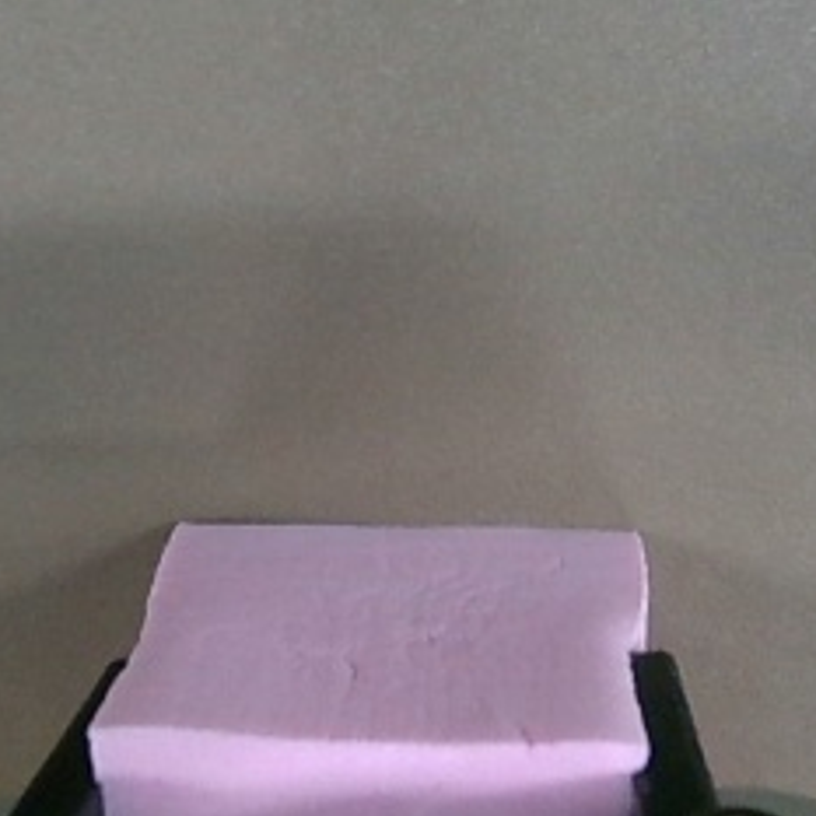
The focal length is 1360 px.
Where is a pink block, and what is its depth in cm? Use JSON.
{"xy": [372, 744], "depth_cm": 12.6}
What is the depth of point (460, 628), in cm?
14.9
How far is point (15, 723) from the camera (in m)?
0.186
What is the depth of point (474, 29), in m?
0.173
